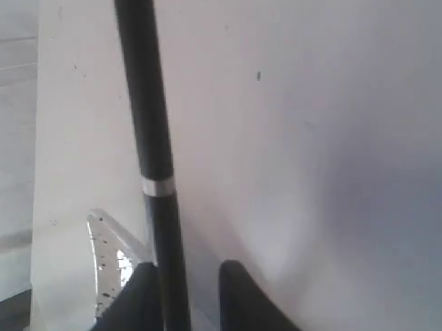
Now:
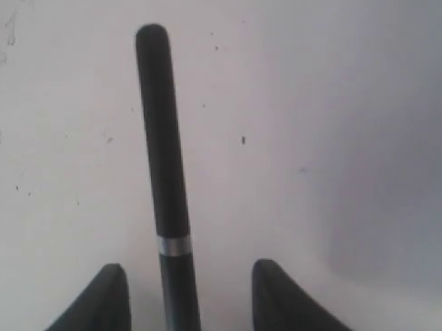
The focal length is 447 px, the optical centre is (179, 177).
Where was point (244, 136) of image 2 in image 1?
[259, 72]
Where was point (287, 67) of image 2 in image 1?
[308, 7]
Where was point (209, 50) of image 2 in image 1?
out of view
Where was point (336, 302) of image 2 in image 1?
[315, 256]
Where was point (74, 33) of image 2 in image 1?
out of view
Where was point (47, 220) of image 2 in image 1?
[96, 101]
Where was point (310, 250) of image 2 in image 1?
[301, 203]
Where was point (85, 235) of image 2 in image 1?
[124, 126]
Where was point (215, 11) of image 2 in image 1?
out of view
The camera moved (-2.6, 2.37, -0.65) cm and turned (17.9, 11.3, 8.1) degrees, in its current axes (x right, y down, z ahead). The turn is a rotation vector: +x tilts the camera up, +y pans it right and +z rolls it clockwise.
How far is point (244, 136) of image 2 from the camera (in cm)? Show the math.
In image 1: (259, 72)
Lens distortion: small
Corrected for the turn = (259, 72) rotated by (-17.9, -11.3, -8.1) degrees = (163, 210)
Shift in x = 163 - 244 = -81 px
Pixels from centre = 163 - 179 = -16 px
Depth = (focal length × move right - pixels from centre × move ahead) / shift = (447 × (-2.6) - (-16) × (-0.65)) / (-81) = (-1162.2 - 10.4) / (-81) = -1172.6 / (-81) = 14.5 cm
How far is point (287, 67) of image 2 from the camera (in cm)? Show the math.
In image 1: (308, 7)
Lens distortion: small
Corrected for the turn = (308, 7) rotated by (-17.9, -11.3, -8.1) degrees = (198, 148)
Shift in x = 198 - 287 = -89 px
Pixels from centre = 198 - 179 = 19 px
Depth = (focal length × move right - pixels from centre × move ahead) / shift = (447 × (-2.6) - 19 × (-0.65)) / (-89) = (-1162.2 - (-12.35)) / (-89) = -1149.85 / (-89) = 12.9 cm
